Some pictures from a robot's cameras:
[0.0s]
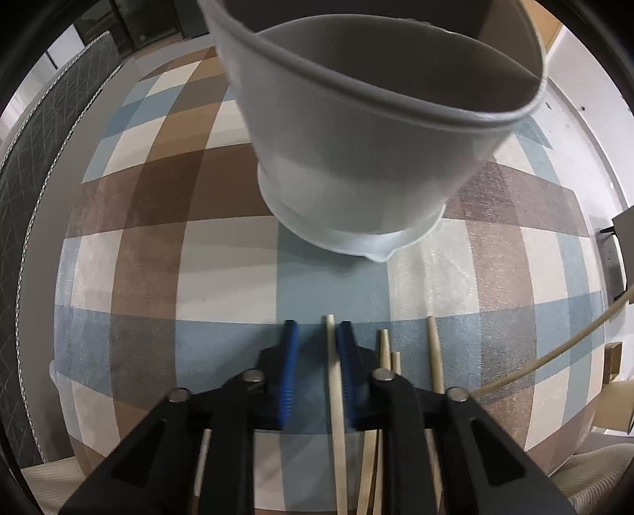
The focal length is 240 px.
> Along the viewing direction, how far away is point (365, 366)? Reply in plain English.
Roughly 84 millimeters.
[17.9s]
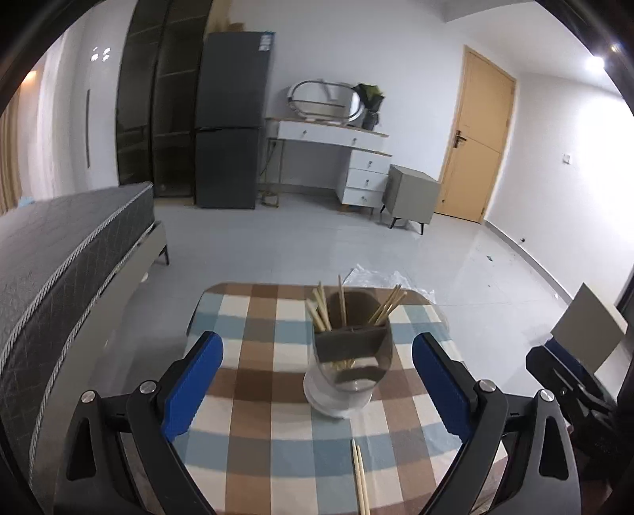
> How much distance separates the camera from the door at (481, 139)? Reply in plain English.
Looks like 2058 millimeters.
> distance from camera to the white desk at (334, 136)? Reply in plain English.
The camera is 1598 millimeters from the white desk at (334, 136).
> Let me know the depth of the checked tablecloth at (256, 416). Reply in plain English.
About 320 millimeters.
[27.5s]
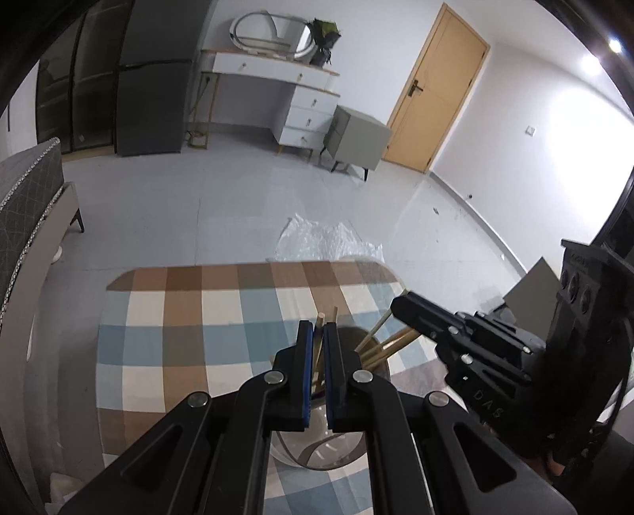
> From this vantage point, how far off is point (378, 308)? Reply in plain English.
Roughly 455 millimeters.
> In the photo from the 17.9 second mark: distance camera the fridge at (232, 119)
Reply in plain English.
Around 1365 millimeters.
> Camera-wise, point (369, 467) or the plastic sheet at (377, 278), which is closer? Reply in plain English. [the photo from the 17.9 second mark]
Looks like point (369, 467).
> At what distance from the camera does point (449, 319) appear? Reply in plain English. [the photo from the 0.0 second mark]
123 millimeters from the camera.
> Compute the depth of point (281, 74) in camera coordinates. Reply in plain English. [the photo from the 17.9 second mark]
About 1599 millimeters from the camera.
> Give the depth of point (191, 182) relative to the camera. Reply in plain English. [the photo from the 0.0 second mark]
Looks like 144 millimeters.
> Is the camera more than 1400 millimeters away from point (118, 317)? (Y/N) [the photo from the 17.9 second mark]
N
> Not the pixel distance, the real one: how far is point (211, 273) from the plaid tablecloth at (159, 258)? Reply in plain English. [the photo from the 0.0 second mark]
Looks like 41 millimeters.
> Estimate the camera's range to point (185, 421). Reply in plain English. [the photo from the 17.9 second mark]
Roughly 65 millimeters from the viewpoint.
